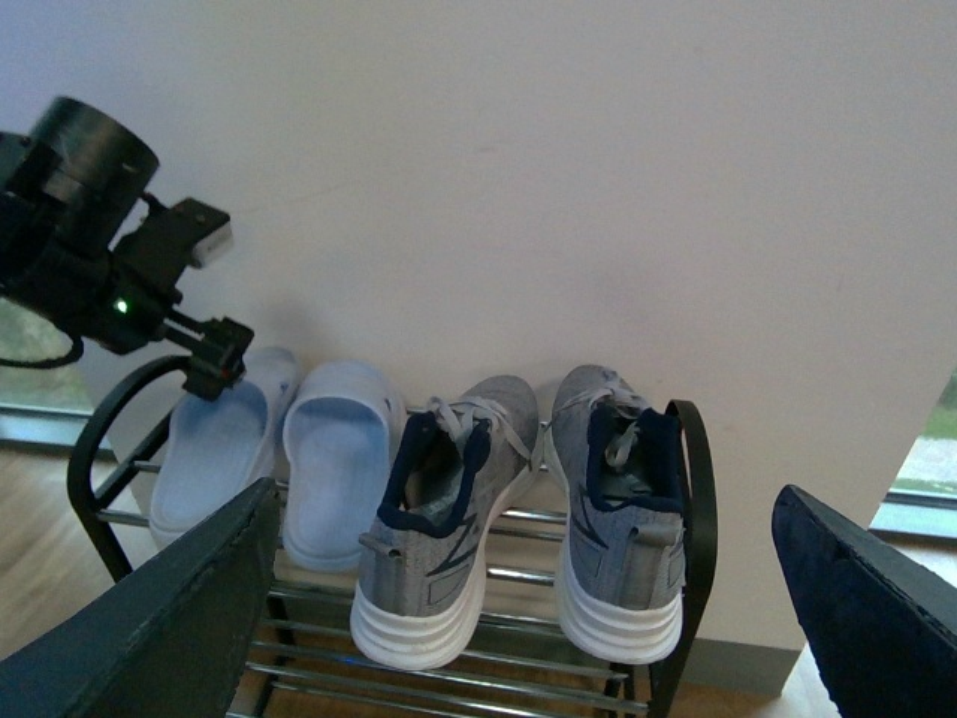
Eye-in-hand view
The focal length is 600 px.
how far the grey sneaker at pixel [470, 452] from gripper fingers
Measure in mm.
296
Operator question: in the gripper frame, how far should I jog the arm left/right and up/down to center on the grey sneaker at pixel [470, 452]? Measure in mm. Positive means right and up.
-15, -177
